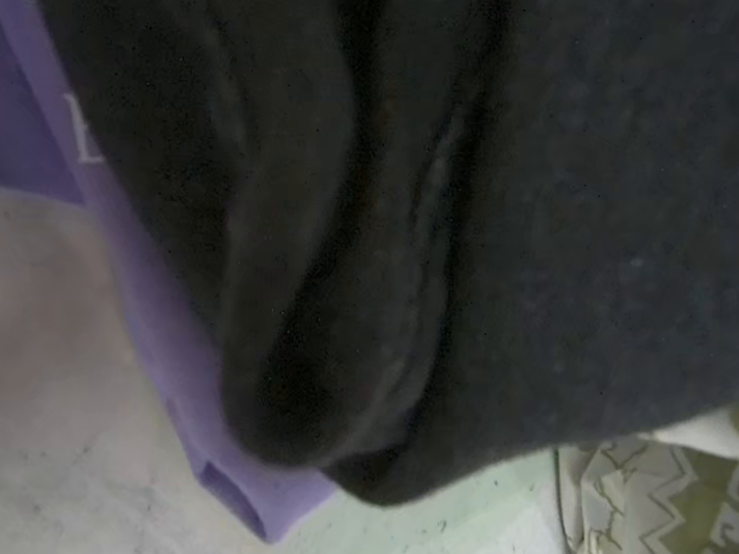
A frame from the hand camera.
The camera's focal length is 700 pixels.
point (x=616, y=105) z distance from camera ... 65 mm
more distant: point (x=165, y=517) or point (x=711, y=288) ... point (x=165, y=517)
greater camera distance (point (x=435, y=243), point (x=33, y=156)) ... point (x=33, y=156)
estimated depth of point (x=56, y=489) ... 117 mm
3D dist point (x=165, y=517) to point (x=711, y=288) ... 104 mm
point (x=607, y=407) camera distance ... 79 mm
